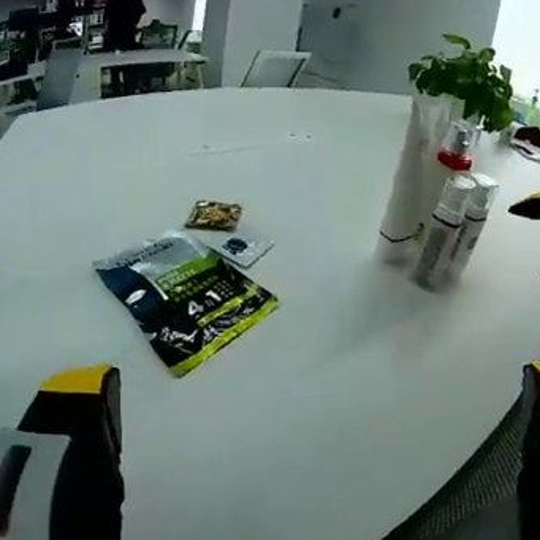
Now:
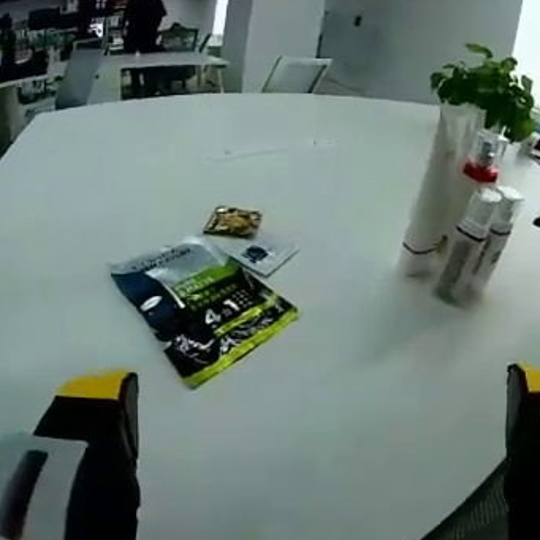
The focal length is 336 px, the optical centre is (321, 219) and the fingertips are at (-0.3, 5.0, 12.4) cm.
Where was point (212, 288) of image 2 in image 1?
[194, 280]
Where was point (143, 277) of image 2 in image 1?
[127, 272]
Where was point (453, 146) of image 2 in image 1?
[426, 135]
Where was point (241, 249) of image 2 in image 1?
[222, 241]
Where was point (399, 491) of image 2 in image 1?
[383, 475]
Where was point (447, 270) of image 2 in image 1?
[424, 256]
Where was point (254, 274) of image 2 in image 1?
[234, 266]
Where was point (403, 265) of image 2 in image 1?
[380, 253]
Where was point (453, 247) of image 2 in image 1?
[429, 234]
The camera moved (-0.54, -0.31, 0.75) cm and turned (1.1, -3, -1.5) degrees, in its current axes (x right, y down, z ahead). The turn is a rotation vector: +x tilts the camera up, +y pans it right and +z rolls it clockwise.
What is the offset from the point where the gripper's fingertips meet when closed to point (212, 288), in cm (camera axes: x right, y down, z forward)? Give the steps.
Same point in image 1: (194, 280)
Lens distortion: small
With the camera's turn undone = (194, 280) rotated by (-1.1, 3, 1.5) degrees = (212, 282)
Shift in y = 282 - 288 = -6 px, too small to triangulate
Estimated depth ~ 29.6 cm
Right of the camera ~ -10.1 cm
Down from the camera ~ 6.4 cm
From the fingertips = (right, down, depth) - fingertips = (-10.1, 6.4, 29.6) - (-0.3, 5.0, 12.4) = (-9.8, 1.4, 17.2) cm
Between the fingers? no
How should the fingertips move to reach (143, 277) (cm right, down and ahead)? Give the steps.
Same point in image 1: (127, 272)
Lens distortion: too large to triangulate
Estimated depth ~ 28.8 cm
Right of the camera ~ -17.2 cm
Down from the camera ~ 5.6 cm
From the fingertips = (right, down, depth) - fingertips = (-17.2, 5.6, 28.8) - (-0.3, 5.0, 12.4) = (-16.9, 0.6, 16.4) cm
Between the fingers? no
